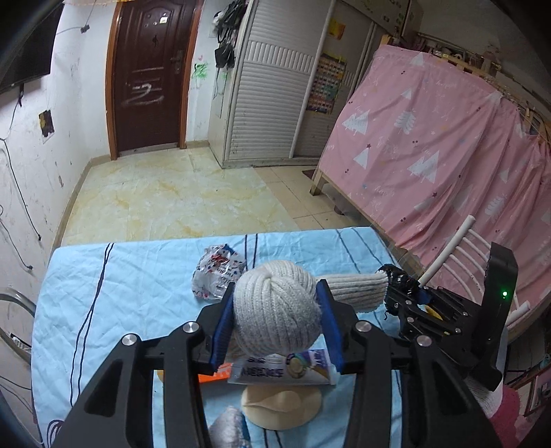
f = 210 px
The z-distance from the camera to the knotted cream knit sock at pixel (276,310) is 9.6 cm.
The shiny printed snack wrapper at pixel (219,276) sits 22.7 cm from the camera.
The nearer to the camera, of point (434,211) and point (323,245), is point (323,245).
